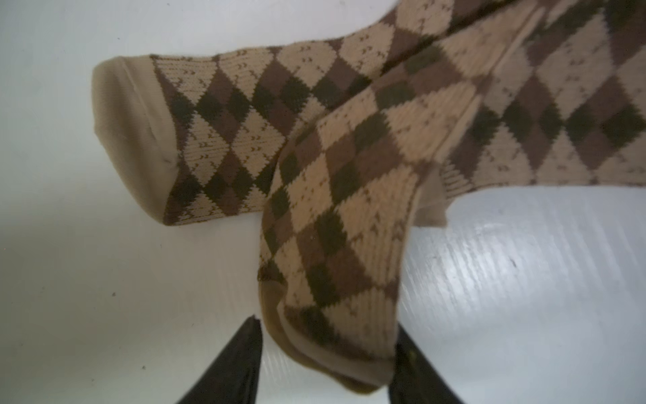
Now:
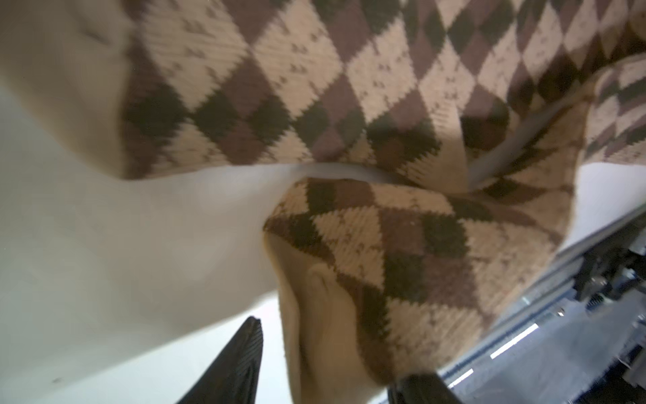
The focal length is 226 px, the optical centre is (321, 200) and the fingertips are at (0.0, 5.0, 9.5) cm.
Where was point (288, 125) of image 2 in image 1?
[252, 183]
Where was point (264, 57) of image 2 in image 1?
[237, 148]
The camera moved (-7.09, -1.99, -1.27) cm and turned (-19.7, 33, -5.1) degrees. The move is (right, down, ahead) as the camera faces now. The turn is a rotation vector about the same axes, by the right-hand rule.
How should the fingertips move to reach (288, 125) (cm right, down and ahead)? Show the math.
Match in image 1: (252, 183)
Lens distortion: small
Corrected for the turn = (252, 183) rotated by (19.7, -33, 5.1) degrees = (32, 44)
Disparity in x = 32 − 288 = -256 px
Pixels from centre = 32 − 321 = -289 px
Depth = (focal length × move right − pixels from centre × move ahead) / disparity = (226 × (-7.09) − (-289) × (-1.27)) / (-256) = (-1602.34 − 367.03) / (-256) = -1969.37 / (-256) = 7.7 cm
Right of the camera ≈ -1.1 cm
Down from the camera ≈ -2.4 cm
From the fingertips = (right, down, depth) − fingertips = (-1.1, -2.4, 7.7) − (0.0, 5.0, 9.5) = (-1.1, -7.4, -1.8) cm
Would the fingertips close on that exact spot? no
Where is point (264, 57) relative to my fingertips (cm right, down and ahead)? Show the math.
Match in image 1: (237, 148)
Lens distortion: small
Corrected for the turn = (237, 148) rotated by (19.7, -33, 5.1) degrees = (-27, -44)
Disparity in x = -27 − 264 = -291 px
Pixels from centre = -27 − 321 = -348 px
Depth = (focal length × move right − pixels from centre × move ahead) / disparity = (226 × (-7.09) − (-348) × (-1.27)) / (-291) = (-1602.34 − 441.96) / (-291) = -2044.3 / (-291) = 7.0 cm
Right of the camera ≈ -1.8 cm
Down from the camera ≈ -4.2 cm
From the fingertips = (right, down, depth) − fingertips = (-1.8, -4.2, 7.0) − (0.0, 5.0, 9.5) = (-1.8, -9.2, -2.5) cm
Would the fingertips close on that exact spot? no
